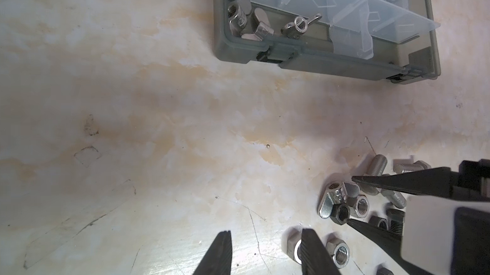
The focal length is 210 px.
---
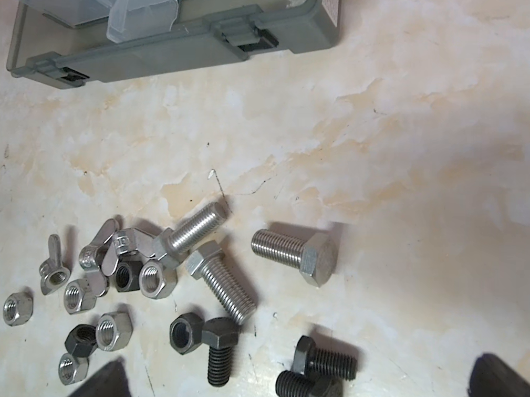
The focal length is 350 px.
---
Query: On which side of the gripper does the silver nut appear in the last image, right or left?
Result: left
